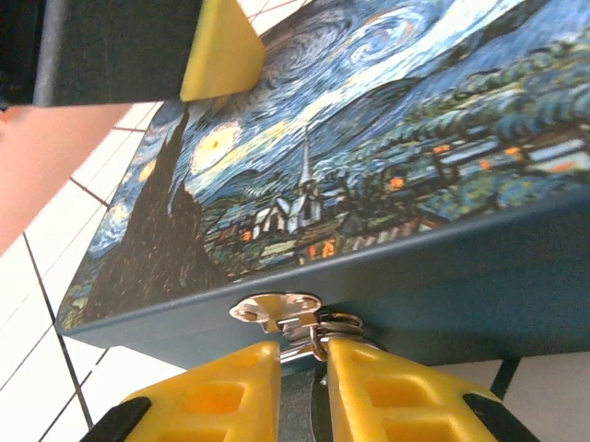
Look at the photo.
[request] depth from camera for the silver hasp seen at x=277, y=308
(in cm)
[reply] 8.2cm
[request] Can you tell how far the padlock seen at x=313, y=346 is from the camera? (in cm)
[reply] 9.1cm
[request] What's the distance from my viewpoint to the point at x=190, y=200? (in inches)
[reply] 4.3in
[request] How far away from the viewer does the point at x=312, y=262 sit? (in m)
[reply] 0.068m
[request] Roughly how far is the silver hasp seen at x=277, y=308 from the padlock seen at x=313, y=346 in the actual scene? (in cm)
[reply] 1.7cm
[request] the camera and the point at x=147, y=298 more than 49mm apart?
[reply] yes
